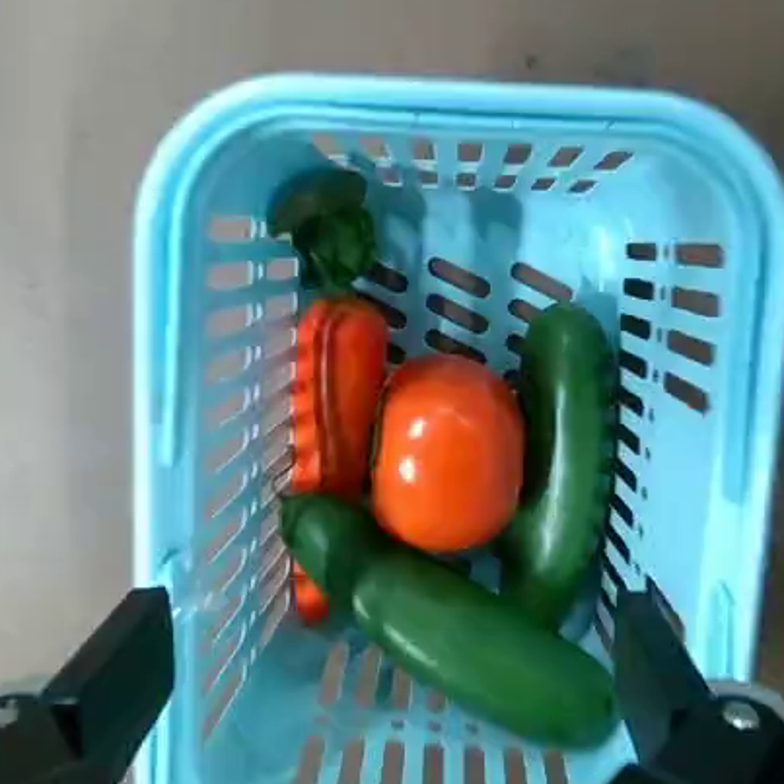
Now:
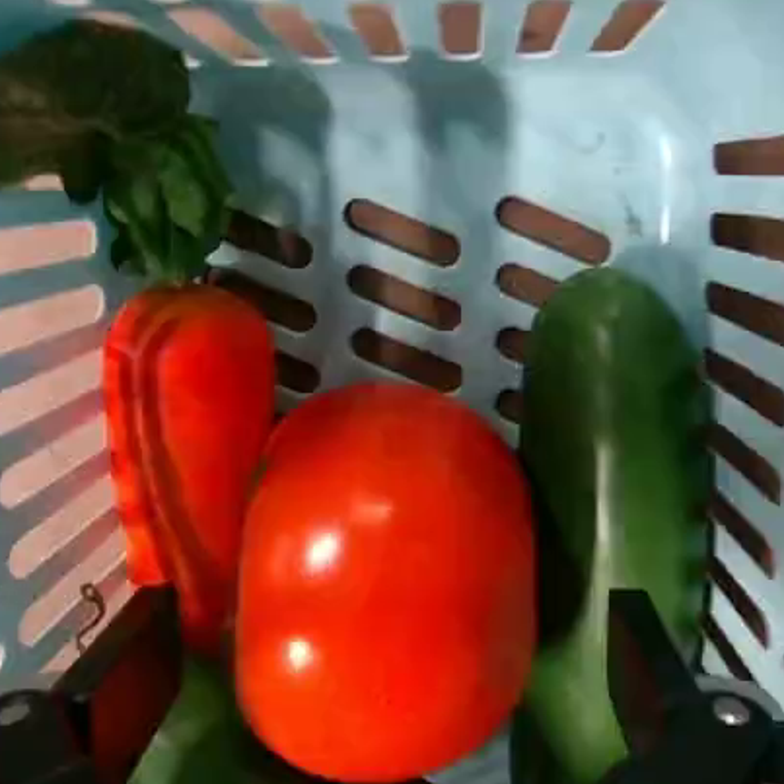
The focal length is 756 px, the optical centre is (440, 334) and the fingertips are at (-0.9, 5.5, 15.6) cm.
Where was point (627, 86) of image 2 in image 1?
[584, 209]
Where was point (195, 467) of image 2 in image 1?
[347, 392]
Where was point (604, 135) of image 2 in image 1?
[572, 233]
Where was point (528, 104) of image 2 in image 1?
[532, 214]
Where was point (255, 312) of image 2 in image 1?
[380, 315]
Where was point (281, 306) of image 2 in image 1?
[389, 313]
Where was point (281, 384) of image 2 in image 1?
[385, 357]
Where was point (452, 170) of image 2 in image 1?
[489, 246]
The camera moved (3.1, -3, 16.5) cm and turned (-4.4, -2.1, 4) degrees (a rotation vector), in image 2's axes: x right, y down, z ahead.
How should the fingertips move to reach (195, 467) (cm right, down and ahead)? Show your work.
Same point in image 1: (347, 392)
Lens distortion: small
With the camera's turn undone = (347, 392) rotated by (4.4, 2.1, -4) degrees = (377, 339)
Parallax in x = 377 - 195 = 182 px
Pixels from centre = 377 - 440 = -63 px
Depth = (focal length · move right - pixels from centre · move ahead) / parallax = (756 · 3.1 - (-63) · 16.5) / 182 = (2343.6 - (-1039.5)) / 182 = 3383.1 / 182 = 18.6 cm
Right of the camera = (x - centre x) · depth / focal length = (195 - 440) · 18.6 / 756 = -6.0 cm
Down from the camera = (y - centre y) · depth / focal length = (467 - 334) · 18.6 / 756 = 3.3 cm
Offset = (right, down, depth) - fingertips = (-6.0, 3.3, 18.6) - (-0.9, 5.5, 15.6) = (-5.1, -2.2, 3.0) cm
Is that point where the fingertips would close? no
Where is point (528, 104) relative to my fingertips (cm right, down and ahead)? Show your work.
Same point in image 1: (532, 214)
Lens distortion: small
With the camera's turn undone = (532, 214) rotated by (4.4, 2.1, -4) degrees = (551, 146)
Parallax in y = 146 - 104 = 42 px
Pixels from centre = 146 - 334 = -188 px
Depth = (focal length · move down - pixels from centre · move ahead) / parallax = (756 · (-3) - (-188) · 16.5) / 42 = (-2268 - (-3102)) / 42 = 834 / 42 = 19.9 cm
Right of the camera = (x - centre x) · depth / focal length = (528 - 440) · 19.9 / 756 = 2.3 cm
Down from the camera = (y - centre y) · depth / focal length = (104 - 334) · 19.9 / 756 = -6.1 cm
Offset = (right, down, depth) - fingertips = (2.3, -6.1, 19.9) - (-0.9, 5.5, 15.6) = (3.2, -11.6, 4.3) cm
Is that point where the fingertips would close? no
